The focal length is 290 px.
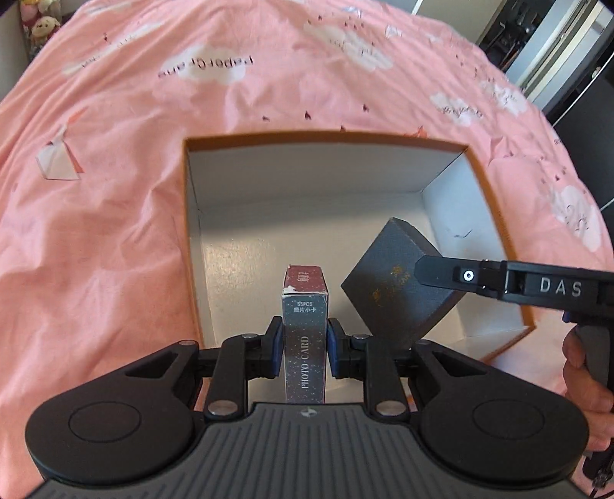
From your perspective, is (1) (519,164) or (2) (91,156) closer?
(2) (91,156)

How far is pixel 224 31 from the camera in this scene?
1.314 ft

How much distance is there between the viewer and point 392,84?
51.9 centimetres

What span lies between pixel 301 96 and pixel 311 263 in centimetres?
28.2

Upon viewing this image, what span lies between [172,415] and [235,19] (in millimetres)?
630

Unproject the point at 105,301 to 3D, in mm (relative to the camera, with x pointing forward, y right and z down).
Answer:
(169, -147, 33)

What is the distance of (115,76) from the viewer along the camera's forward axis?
12.51 inches

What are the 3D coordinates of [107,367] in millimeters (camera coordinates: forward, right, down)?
(146, -134, 74)

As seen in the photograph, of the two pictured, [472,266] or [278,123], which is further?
[278,123]

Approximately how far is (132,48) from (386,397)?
0.59 metres

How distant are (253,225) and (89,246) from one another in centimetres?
17.1

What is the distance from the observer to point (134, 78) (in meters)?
0.34

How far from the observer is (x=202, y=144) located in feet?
0.65

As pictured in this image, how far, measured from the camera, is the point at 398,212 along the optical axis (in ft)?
1.17

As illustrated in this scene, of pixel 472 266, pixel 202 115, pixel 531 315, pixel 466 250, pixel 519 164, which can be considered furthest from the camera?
pixel 519 164

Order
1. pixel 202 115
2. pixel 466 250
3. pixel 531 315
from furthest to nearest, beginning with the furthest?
pixel 202 115 > pixel 466 250 > pixel 531 315

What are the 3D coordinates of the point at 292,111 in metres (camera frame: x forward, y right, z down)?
(0.401, -0.022, -0.223)

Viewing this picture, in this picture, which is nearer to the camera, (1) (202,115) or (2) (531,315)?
(2) (531,315)

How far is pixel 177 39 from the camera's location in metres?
0.37

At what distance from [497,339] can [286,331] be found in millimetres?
238

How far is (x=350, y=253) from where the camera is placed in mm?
320

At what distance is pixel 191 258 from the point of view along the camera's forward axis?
177 millimetres

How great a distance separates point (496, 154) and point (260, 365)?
0.64 metres
